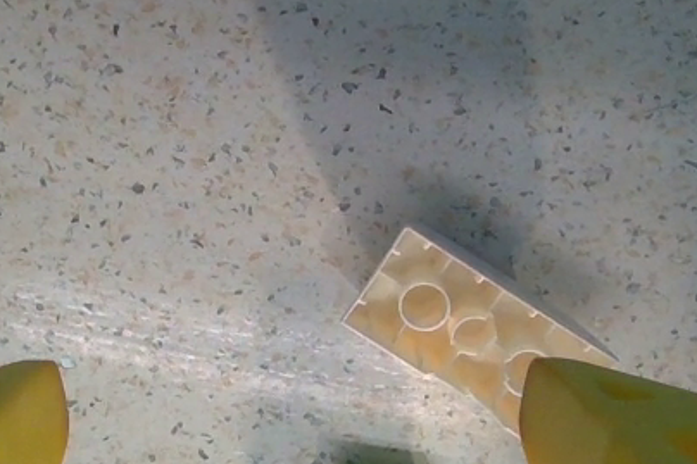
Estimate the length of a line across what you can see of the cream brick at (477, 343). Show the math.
Actual size ≈ 3.1 cm
Opposite edges: (451, 385), (513, 289)
Size in the image = √((513 − 451)² + (385 − 289)²) = 114 px
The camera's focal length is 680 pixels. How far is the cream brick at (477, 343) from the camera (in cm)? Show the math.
Distance from the camera = focal length × actual size ÷ size in the image = 680 × 3.1 ÷ 114 = 18.5 cm
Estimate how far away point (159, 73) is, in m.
0.202
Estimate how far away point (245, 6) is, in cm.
19.6
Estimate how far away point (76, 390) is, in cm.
21.6
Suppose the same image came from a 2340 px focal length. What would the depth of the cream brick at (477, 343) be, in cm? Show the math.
Distance from the camera = focal length × actual size ÷ size in the image = 2340 × 3.1 ÷ 114 = 63.6 cm
